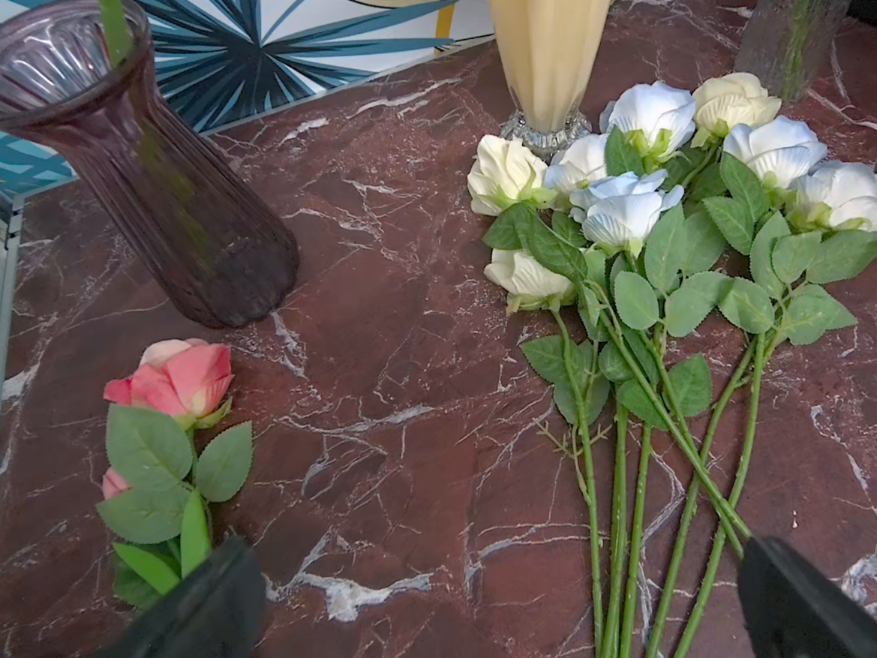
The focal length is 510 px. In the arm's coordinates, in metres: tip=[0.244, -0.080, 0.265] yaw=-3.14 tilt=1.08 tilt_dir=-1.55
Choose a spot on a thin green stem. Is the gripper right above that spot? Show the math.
Thin green stem: at (743, 367)
Spot straight below the gripper: (511, 621)
Gap right in the image ≈ 0.174 m
Gap up in the image ≈ 0.148 m
Image right, in the arm's axes = (cos(yaw), sin(yaw)) = (cos(-3.14), sin(-3.14)) = (-1.000, -0.002)
Image up, in the arm's axes = (-sin(yaw), cos(yaw)) = (0.002, -1.000)
Move = gap right × image right + gap up × image up = 0.174 × (-1.000, -0.002) + 0.148 × (0.002, -1.000) = (-0.174, -0.148) m
Target = tip + move = (0.244, -0.080) + (-0.174, -0.148) = (0.070, -0.228) m
Distance to move = √((-0.174)² + (-0.148)²) = 0.228 m
Lined up (within 0.02 m)? 0.228 ≥ 0.02, so no
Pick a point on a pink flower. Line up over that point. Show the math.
Pink flower: at (182, 377)
Spot straight below the gripper: (511, 621)
Gap right in the image ≈ -0.225 m
Gap up in the image ≈ 0.131 m
Image right, in the arm's axes = (cos(yaw), sin(yaw)) = (cos(-3.14), sin(-3.14)) = (-1.000, -0.002)
Image up, in the arm's axes = (-sin(yaw), cos(yaw)) = (0.002, -1.000)
Move = gap right × image right + gap up × image up = -0.225 × (-1.000, -0.002) + 0.131 × (0.002, -1.000) = (0.225, -0.131) m
Target = tip + move = (0.244, -0.080) + (0.225, -0.131) = (0.469, -0.211) m
Distance to move = √(0.225² + (-0.131)²) = 0.260 m
Lined up to begin with (within 0.02 m)? 0.260 ≥ 0.02, so no
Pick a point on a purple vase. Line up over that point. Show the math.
Purple vase: at (37, 85)
Spot straight below the gripper: (511, 621)
Gap right in the image ≈ -0.266 m
Gap up in the image ≈ 0.233 m
Image right, in the arm's axes = (cos(yaw), sin(yaw)) = (cos(-3.14), sin(-3.14)) = (-1.000, -0.002)
Image up, in the arm's axes = (-sin(yaw), cos(yaw)) = (0.002, -1.000)
Move = gap right × image right + gap up × image up = -0.266 × (-1.000, -0.002) + 0.233 × (0.002, -1.000) = (0.266, -0.232) m
Target = tip + move = (0.244, -0.080) + (0.266, -0.232) = (0.510, -0.312) m
Distance to move = √(0.266² + (-0.232)²) = 0.353 m
Lined up to begin with (within 0.02 m)? 0.353 ≥ 0.02, so no
